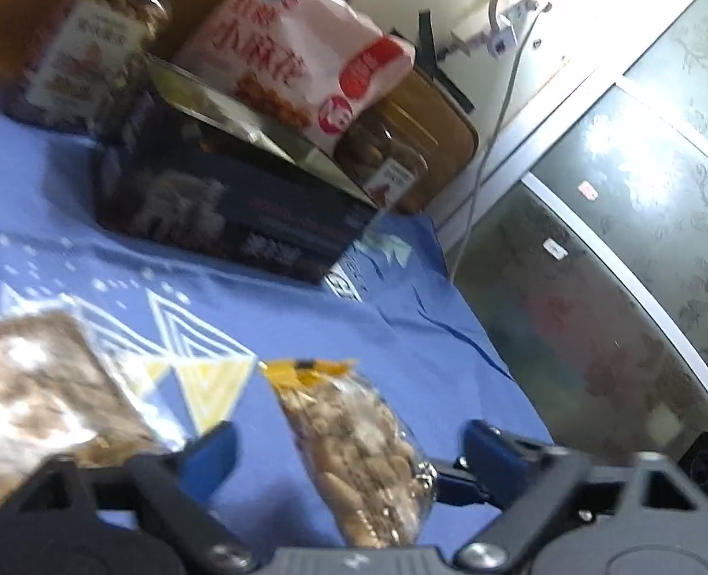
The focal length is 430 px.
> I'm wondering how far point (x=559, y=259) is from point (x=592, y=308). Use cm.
About 9.5 cm, straight-line.
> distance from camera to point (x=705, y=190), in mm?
Approximately 503 mm.
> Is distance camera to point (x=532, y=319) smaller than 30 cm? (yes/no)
No.
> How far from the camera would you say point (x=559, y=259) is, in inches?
Approximately 25.2 in.
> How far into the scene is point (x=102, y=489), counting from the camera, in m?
Somewhere near 0.076 m.
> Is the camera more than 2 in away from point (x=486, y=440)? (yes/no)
Yes.
